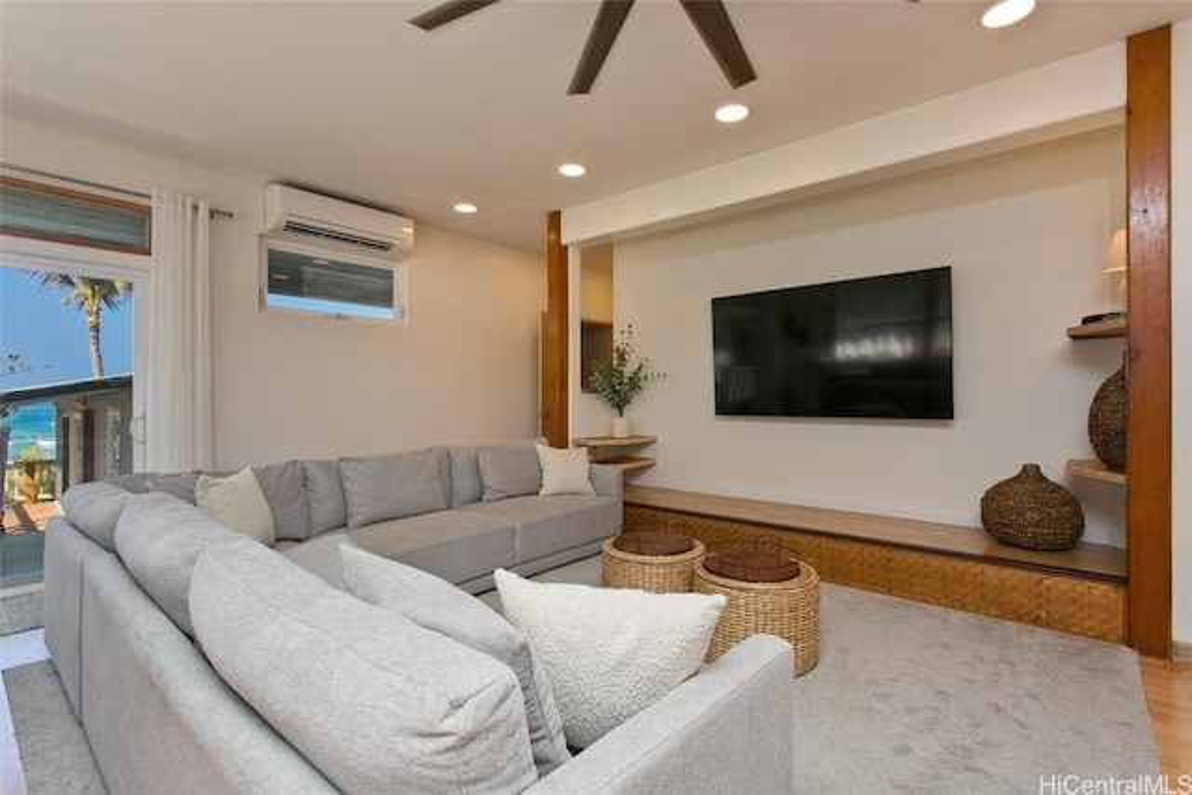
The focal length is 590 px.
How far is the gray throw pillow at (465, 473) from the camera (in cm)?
382.0
